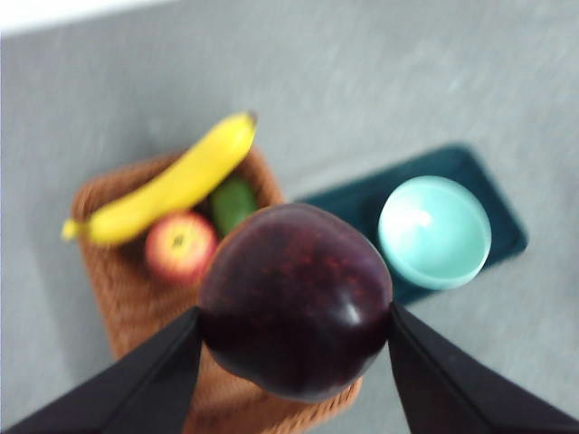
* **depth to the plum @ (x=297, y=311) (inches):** 4
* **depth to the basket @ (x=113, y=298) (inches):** 15
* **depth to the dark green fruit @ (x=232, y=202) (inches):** 16
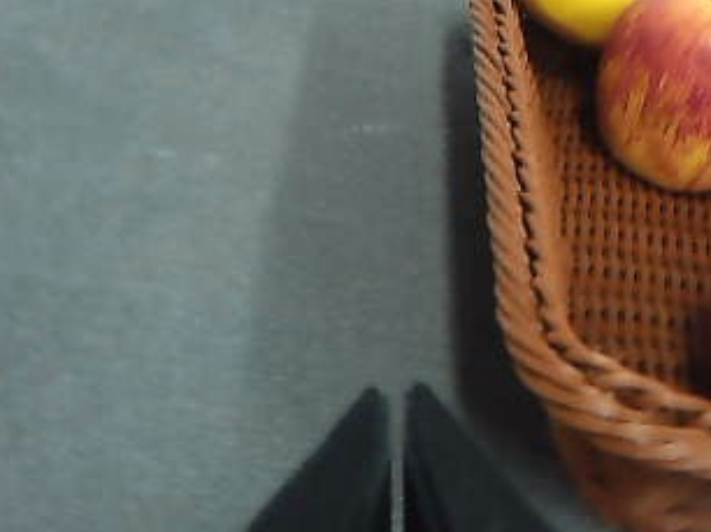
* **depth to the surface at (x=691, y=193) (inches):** 15
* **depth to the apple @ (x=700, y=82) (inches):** 13
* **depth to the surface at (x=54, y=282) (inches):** 12
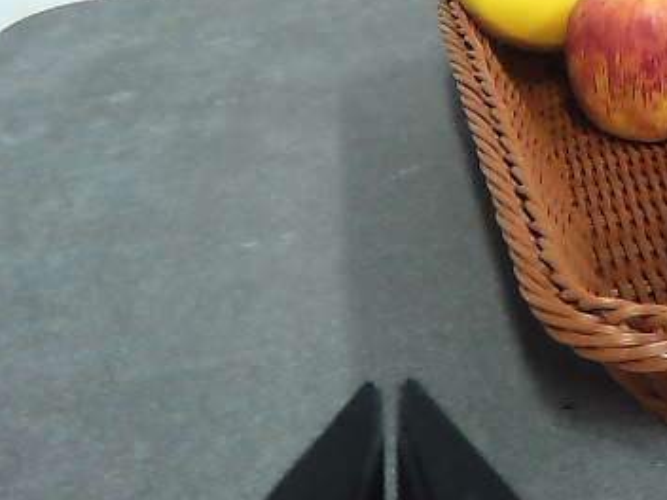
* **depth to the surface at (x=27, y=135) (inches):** 21
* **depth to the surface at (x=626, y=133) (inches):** 14
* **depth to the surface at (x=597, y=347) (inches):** 8
